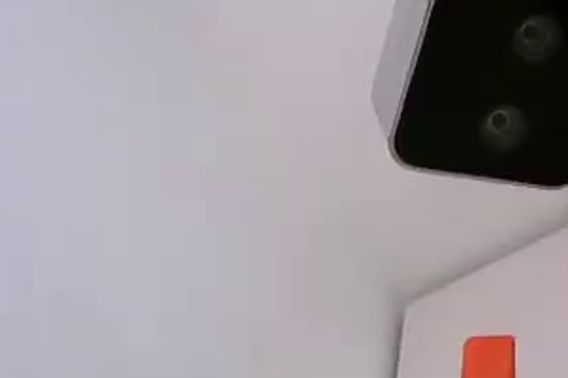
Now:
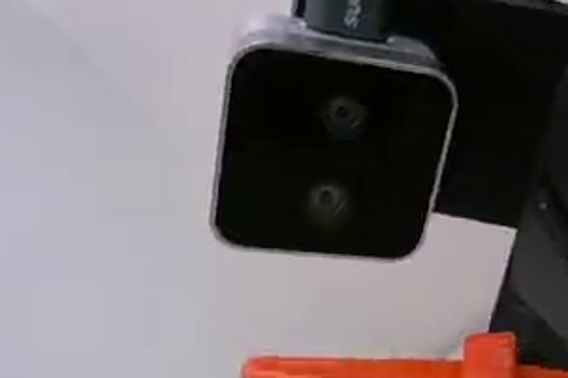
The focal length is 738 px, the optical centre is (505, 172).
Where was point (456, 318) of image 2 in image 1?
[454, 249]
